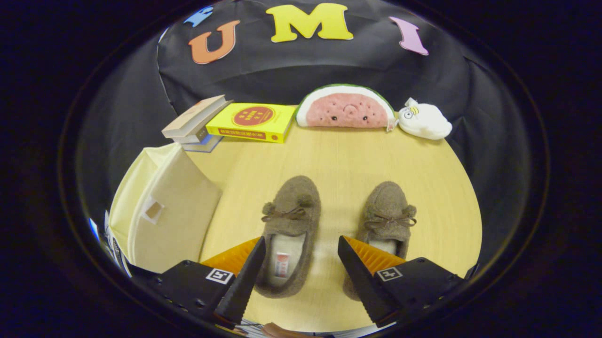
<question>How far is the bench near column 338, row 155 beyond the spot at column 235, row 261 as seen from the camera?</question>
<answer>28.7 centimetres</answer>
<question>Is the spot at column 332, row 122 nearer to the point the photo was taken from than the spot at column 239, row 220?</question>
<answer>No</answer>
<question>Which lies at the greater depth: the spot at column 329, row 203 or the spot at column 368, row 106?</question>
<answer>The spot at column 368, row 106</answer>
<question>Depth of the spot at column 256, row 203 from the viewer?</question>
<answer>27.9 centimetres</answer>
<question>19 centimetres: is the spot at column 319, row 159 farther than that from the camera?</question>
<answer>Yes</answer>
